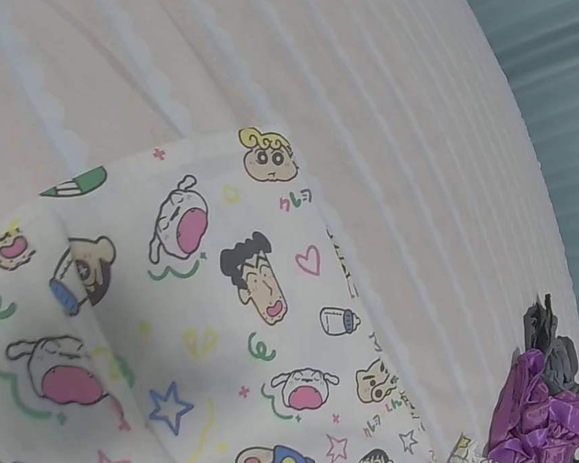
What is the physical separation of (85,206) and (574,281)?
1.80 metres

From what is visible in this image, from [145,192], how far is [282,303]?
4.57 inches

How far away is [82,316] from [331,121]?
0.27m

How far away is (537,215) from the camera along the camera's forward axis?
2.712ft

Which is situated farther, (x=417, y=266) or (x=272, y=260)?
(x=417, y=266)

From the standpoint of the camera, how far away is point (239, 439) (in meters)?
0.19

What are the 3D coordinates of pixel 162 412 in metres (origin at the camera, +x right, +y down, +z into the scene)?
(-0.071, 0.094, 0.168)

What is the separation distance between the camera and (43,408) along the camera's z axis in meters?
0.12

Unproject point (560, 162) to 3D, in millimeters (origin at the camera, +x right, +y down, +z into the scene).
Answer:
(1022, -329, 1180)

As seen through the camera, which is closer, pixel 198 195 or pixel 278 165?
pixel 198 195

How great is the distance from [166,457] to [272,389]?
8.5cm

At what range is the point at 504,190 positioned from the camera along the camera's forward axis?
2.134ft

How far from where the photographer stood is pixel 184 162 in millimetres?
232

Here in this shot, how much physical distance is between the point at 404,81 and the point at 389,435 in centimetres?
44.1

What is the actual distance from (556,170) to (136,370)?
155.6cm

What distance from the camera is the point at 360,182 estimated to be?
1.121 feet

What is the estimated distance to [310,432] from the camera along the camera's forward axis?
225 mm

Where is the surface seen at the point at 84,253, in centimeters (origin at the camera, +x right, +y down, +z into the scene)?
(-10.7, 0.7, 17.3)

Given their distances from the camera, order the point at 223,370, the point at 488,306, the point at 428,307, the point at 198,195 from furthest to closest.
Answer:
the point at 488,306 → the point at 428,307 → the point at 198,195 → the point at 223,370

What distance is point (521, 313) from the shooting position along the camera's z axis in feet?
1.90

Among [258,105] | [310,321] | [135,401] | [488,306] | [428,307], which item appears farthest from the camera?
[488,306]

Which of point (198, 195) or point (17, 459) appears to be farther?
point (198, 195)

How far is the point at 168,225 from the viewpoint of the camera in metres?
0.21
